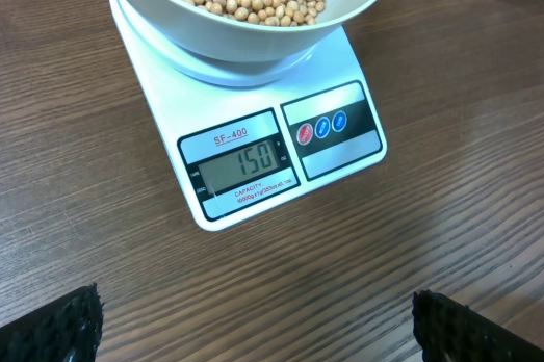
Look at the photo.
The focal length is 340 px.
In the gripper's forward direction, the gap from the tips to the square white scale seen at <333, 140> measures 0.158 meters.
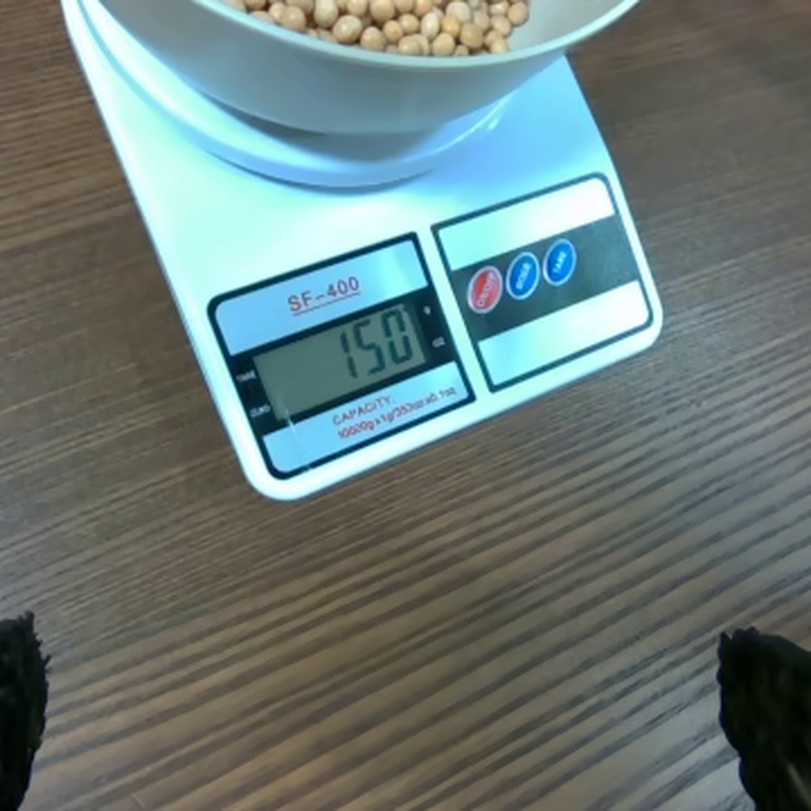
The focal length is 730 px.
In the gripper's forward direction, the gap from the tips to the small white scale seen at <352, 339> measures 0.134 meters.
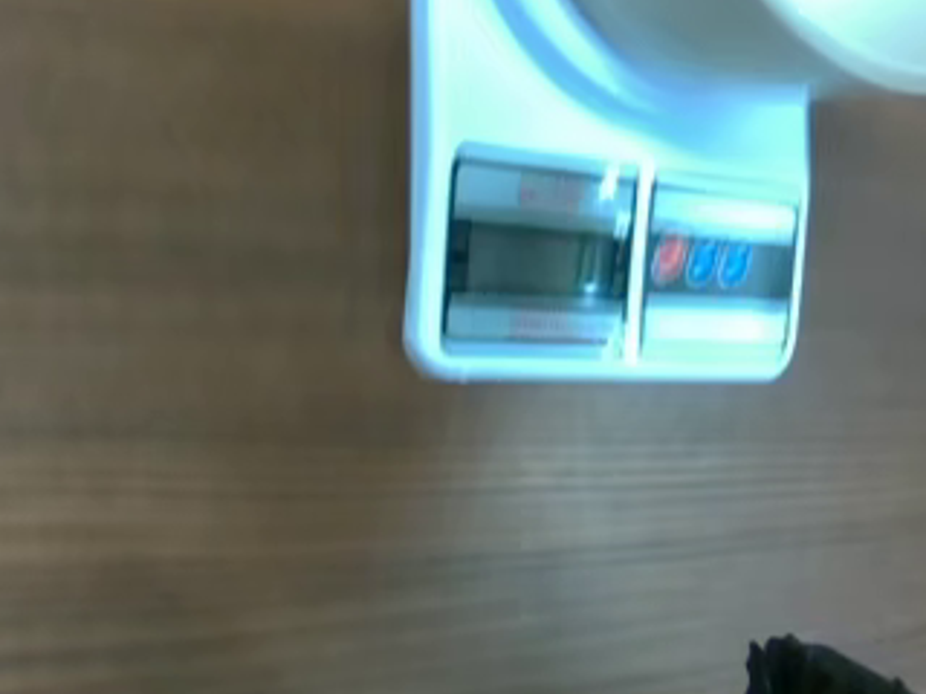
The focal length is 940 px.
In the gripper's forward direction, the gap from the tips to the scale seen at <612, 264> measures 0.197 meters.
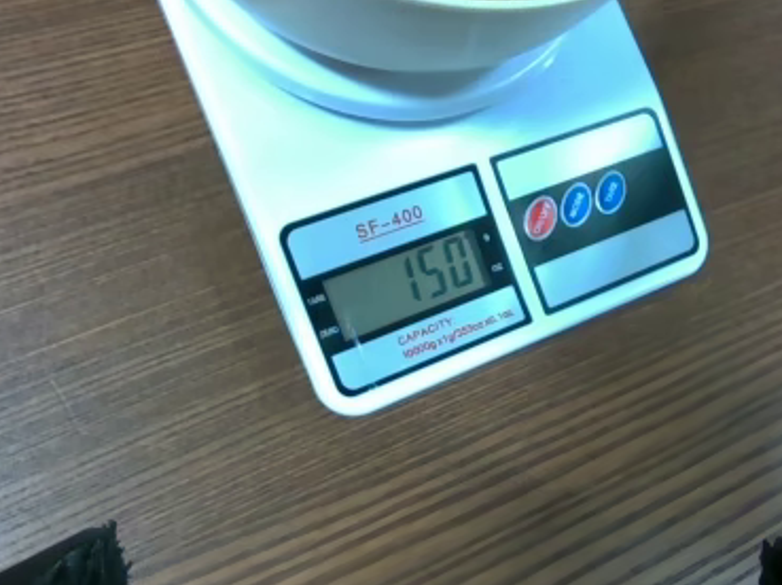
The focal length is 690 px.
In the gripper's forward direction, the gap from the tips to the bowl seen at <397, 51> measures 0.109 meters.
